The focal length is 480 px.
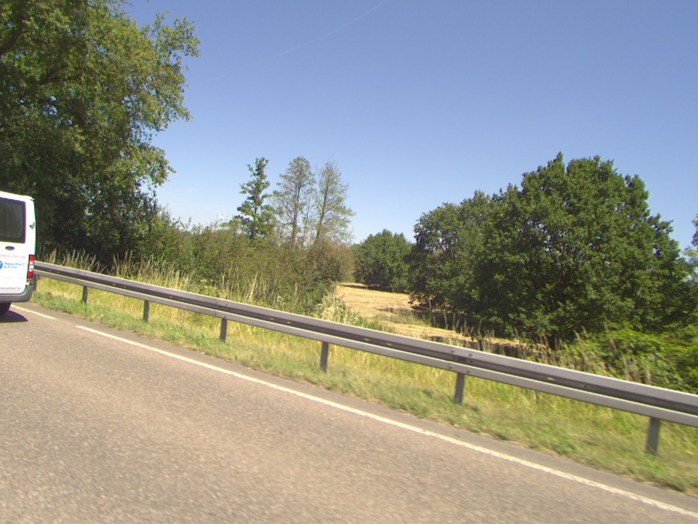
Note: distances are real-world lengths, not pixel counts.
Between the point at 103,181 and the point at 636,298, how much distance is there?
30.0m

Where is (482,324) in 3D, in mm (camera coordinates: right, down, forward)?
(8401, 3851, 30659)

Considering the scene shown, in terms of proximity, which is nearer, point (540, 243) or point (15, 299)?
point (15, 299)

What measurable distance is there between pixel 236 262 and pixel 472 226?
3221 cm

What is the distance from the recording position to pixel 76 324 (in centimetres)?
787

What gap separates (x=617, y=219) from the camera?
2970 centimetres

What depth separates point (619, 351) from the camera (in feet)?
28.8

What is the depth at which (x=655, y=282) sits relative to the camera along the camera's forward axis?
2825cm

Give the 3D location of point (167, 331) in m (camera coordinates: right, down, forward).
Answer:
(-3.11, 1.15, 7.95)

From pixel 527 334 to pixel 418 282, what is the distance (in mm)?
26494

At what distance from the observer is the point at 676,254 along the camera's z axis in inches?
1162

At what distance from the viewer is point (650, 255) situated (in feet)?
96.0

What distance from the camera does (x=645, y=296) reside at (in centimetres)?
2800

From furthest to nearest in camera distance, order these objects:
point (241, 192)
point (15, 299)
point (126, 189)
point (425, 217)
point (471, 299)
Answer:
point (425, 217) > point (241, 192) > point (471, 299) > point (126, 189) > point (15, 299)

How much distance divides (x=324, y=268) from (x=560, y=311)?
566 inches

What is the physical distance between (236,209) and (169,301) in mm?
44378

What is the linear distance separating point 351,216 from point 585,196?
3176 cm

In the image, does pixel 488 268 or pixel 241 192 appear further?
pixel 241 192

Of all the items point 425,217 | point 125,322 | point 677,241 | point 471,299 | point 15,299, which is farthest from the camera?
point 425,217

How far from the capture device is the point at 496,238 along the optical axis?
31.4m

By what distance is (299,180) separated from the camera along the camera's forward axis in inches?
2362

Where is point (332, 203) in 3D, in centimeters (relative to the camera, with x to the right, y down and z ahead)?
(-205, -679, 5727)

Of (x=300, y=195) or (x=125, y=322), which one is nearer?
(x=125, y=322)
